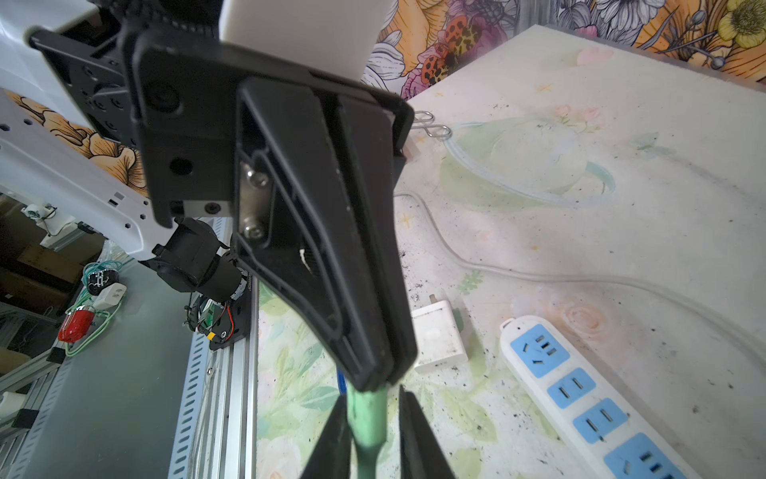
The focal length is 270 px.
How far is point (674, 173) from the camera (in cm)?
30.7
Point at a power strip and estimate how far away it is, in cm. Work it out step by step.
Pixel: (602, 428)
Opposite edges: (562, 438), (614, 388)
Size in pixels = sqrt((614 - 562)**2 + (438 - 388)**2) = 72 px
True size ~ 5.5 cm
Distance from the camera = focal length * true size / size in pixels = 270 * 5.5 / 72 = 20.6 cm
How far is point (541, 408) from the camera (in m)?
0.23
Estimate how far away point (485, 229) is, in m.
0.36
